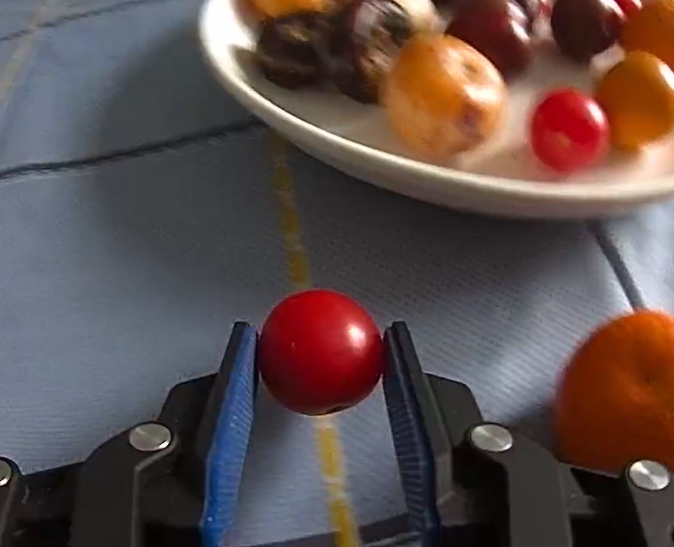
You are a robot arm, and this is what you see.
camera proximity the white oval plate at pixel (499, 192) vs the blue checked tablecloth at pixel (24, 246): the white oval plate
d_depth(the red tomato at pixel (568, 129), the mandarin at pixel (638, 389)): 5.5 cm
depth reading for pixel (630, 41): 19.3 cm
the small red round fruit at pixel (321, 351) z-depth: 11.3 cm
